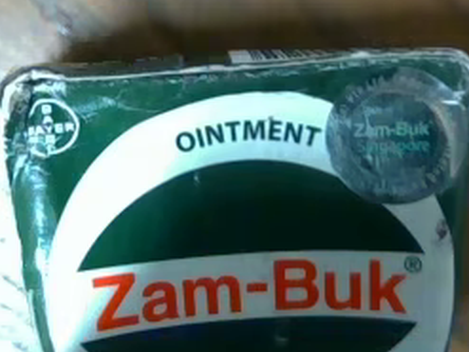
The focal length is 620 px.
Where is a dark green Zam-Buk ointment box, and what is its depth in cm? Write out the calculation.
Position in the image: (242, 185)
Endpoints: (28, 286), (457, 253)
Span in the image = √((457 - 28)² + (286 - 253)²) = 430 px
Real span ≈ 5.8 cm
Distance = focal length × real span / span in the image = 620 × 5.8 / 430 = 8.4 cm
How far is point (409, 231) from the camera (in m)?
0.082
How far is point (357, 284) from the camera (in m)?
0.083
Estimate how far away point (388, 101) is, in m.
0.079
